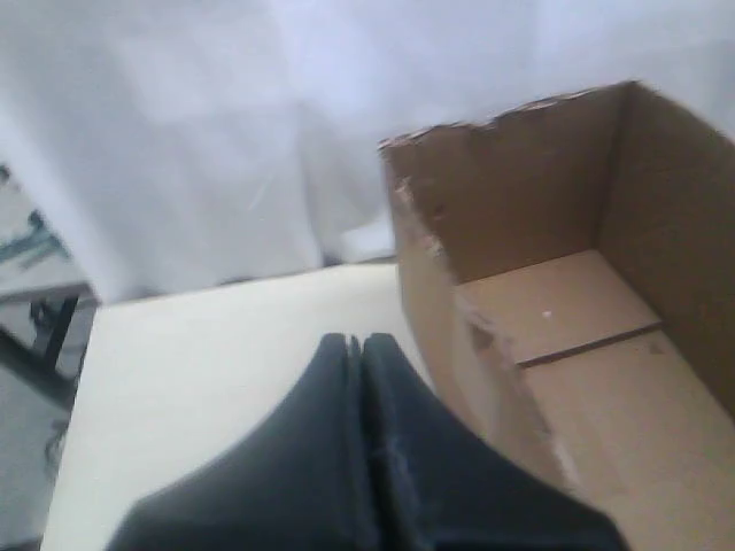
Seen from the camera, point (95, 347) lies at a depth of 53 cm.
From where the picture was taken, point (218, 354) is about 52 cm away.
Along the camera's viewing axis, point (348, 382) is 9 cm out.
Of point (121, 325) and point (598, 121), the one nearer the lens is point (598, 121).
The segment joining point (218, 354) and point (616, 95) has a length of 39 cm.
Of the two, point (616, 95) and point (477, 225), the farther is point (477, 225).
